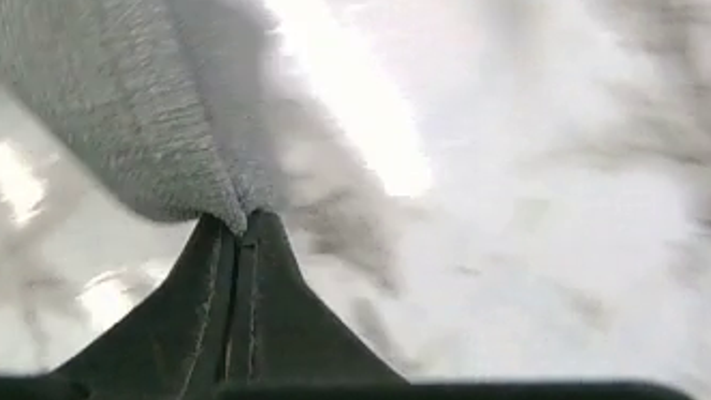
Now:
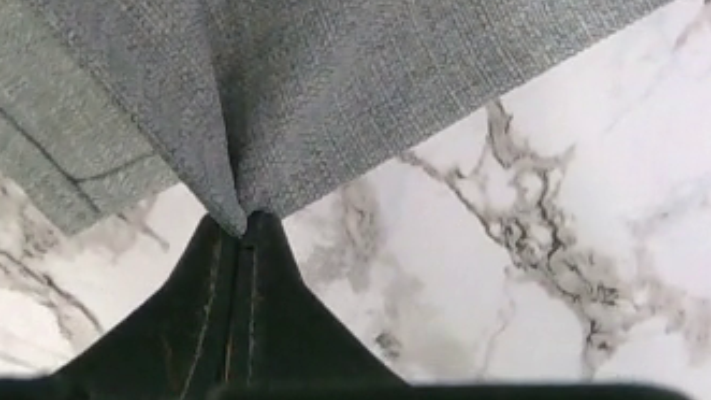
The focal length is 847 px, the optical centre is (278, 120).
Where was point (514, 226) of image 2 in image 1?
out of view
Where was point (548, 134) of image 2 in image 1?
out of view
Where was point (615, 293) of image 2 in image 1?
out of view
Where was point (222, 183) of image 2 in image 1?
moved
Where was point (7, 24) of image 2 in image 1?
hidden
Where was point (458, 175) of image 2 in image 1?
out of view
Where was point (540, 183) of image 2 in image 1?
out of view
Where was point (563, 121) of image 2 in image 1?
out of view
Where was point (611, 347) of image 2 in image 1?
out of view
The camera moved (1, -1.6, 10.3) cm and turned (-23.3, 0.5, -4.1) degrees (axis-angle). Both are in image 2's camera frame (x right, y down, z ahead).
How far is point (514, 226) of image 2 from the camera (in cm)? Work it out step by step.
Same point in image 1: out of view, so can't triangulate
Depth ~ 20.5 cm
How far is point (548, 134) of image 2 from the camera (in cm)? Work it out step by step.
Same point in image 1: out of view, so can't triangulate
Depth ~ 19.0 cm
